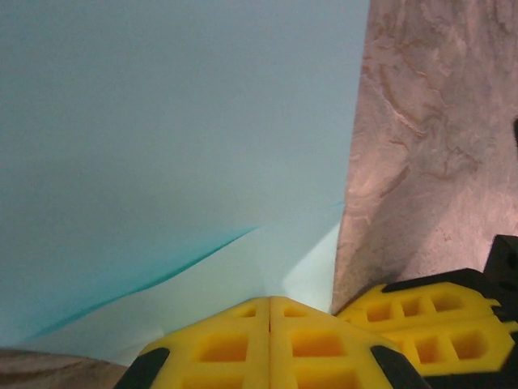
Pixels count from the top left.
- the light-blue paper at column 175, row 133 lateral side relative to the gripper: left
- camera-to-light-blue paper distance (inches): 3
- Vertical direction from the tool axis to the light-blue paper in wrist view: up
